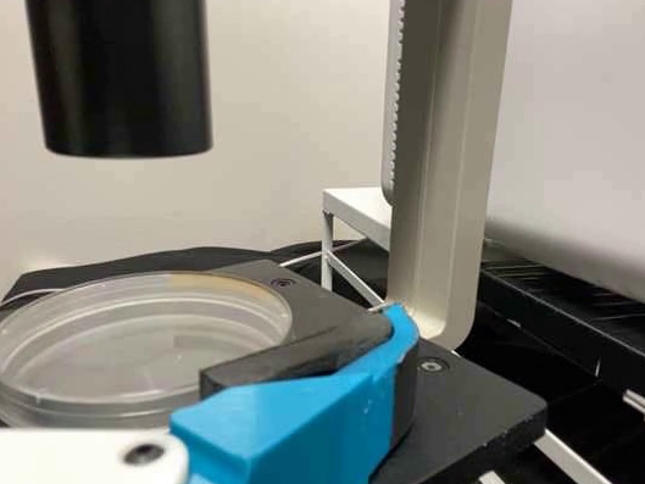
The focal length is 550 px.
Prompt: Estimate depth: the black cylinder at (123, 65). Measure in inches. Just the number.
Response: 5.4

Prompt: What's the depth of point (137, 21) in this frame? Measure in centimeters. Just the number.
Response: 13.4

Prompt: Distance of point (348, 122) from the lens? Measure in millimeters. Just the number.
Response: 896

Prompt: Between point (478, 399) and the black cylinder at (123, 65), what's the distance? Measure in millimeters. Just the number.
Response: 144

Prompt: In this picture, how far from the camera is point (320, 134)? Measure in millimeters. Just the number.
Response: 884

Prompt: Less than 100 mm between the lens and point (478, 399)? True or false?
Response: false

